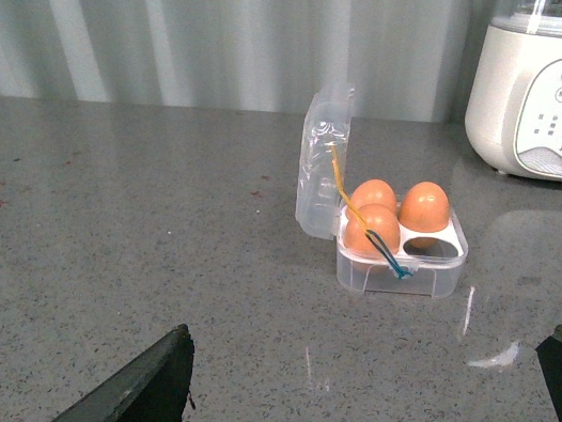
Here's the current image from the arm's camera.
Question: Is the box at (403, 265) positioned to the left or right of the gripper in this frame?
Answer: right

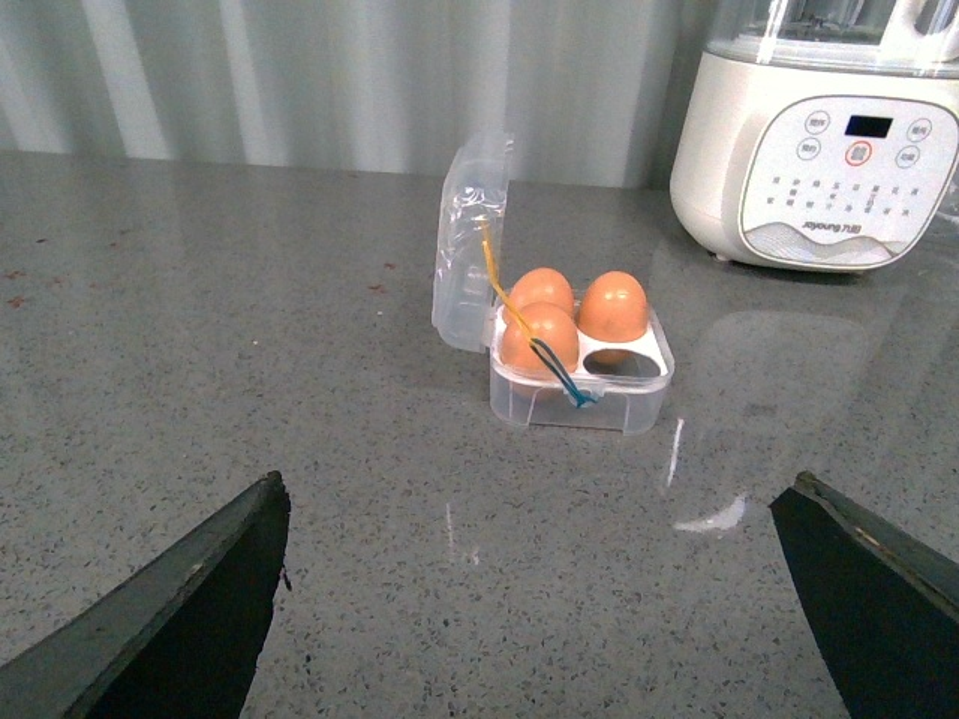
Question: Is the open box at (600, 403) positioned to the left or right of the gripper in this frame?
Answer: right

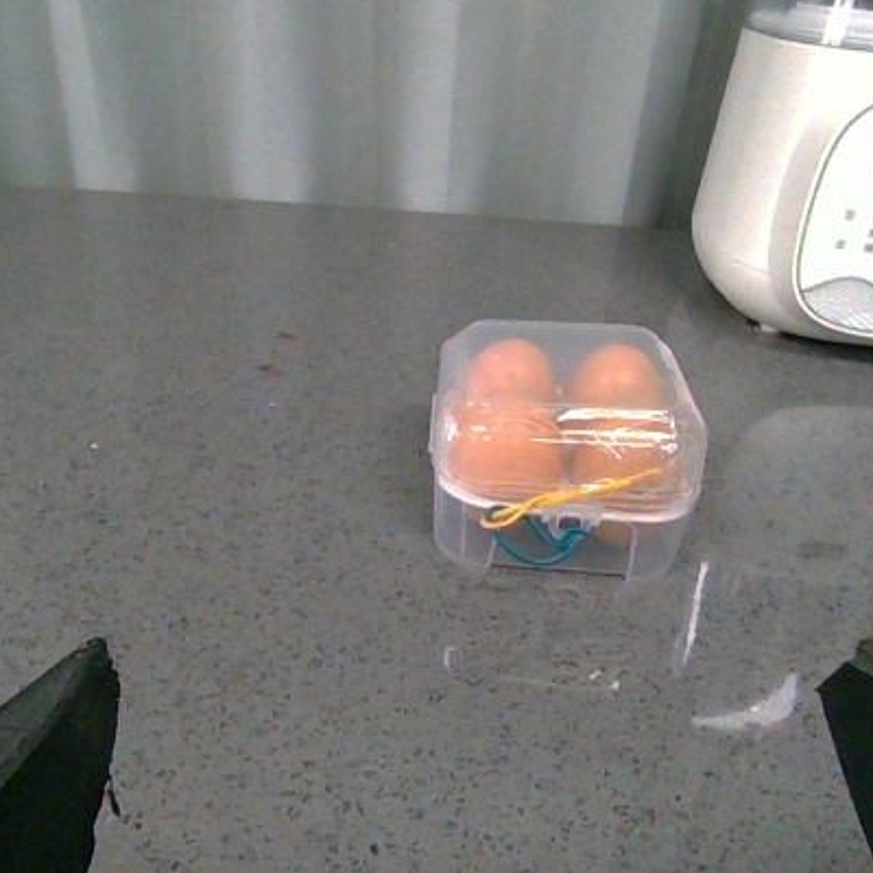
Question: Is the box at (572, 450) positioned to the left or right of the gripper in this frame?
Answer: right

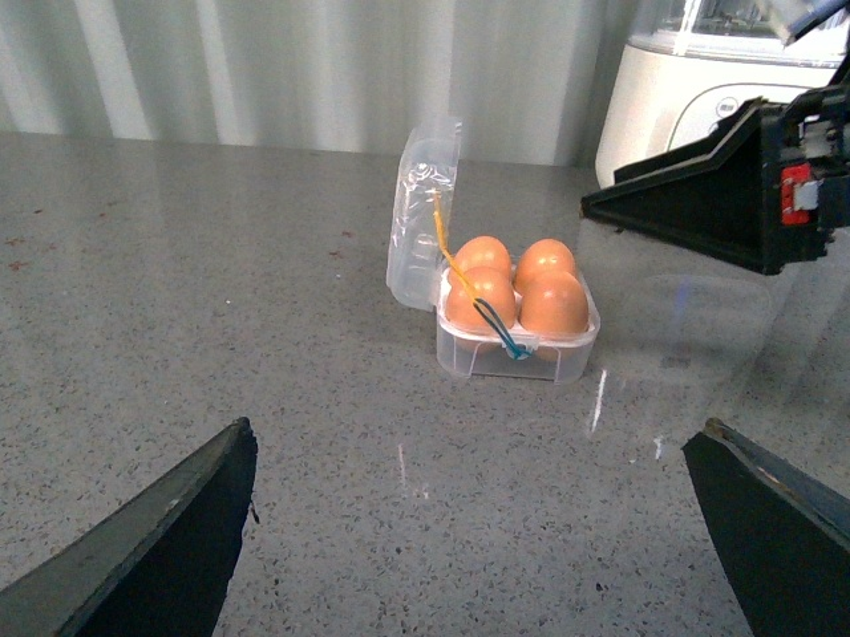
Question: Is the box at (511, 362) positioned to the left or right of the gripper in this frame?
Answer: right

